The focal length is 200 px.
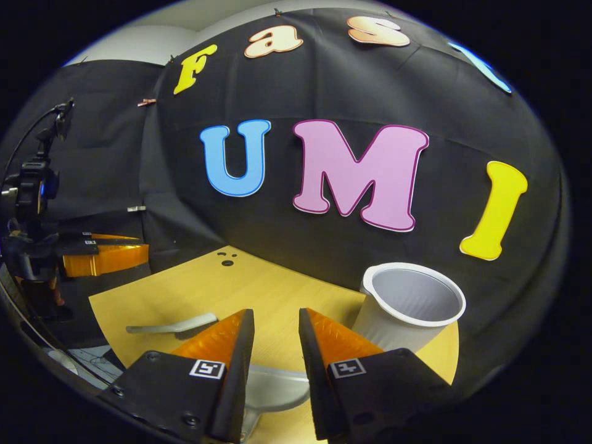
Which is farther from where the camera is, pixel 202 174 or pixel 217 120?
pixel 202 174

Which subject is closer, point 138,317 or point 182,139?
point 138,317

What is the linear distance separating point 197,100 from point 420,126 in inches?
32.17

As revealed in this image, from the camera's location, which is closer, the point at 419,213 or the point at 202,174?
the point at 419,213

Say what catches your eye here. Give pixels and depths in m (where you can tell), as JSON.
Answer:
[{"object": "white ribbed garbage bin", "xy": [410, 308], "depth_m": 0.416}, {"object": "yellow table", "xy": [262, 290], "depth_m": 0.642}, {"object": "pale dustpan", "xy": [274, 388]}, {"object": "white broom", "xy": [182, 325], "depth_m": 0.346}]

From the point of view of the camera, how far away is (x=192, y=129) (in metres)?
0.682

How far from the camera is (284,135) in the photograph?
1.762 ft

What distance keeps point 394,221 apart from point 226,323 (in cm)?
50.8

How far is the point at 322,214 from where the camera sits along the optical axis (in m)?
0.602

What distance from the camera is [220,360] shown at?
0.229ft

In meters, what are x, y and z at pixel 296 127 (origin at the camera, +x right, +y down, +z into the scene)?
(0.009, -0.306, 0.508)

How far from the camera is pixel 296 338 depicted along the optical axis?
43.1 cm

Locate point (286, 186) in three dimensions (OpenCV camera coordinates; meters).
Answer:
(-0.029, -0.128, 0.616)

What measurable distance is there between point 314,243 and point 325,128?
414 mm

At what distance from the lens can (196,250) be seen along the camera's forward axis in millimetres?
936

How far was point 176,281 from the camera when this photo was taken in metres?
0.597

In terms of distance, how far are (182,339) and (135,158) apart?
3.019 feet

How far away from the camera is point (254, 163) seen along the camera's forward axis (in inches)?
24.54
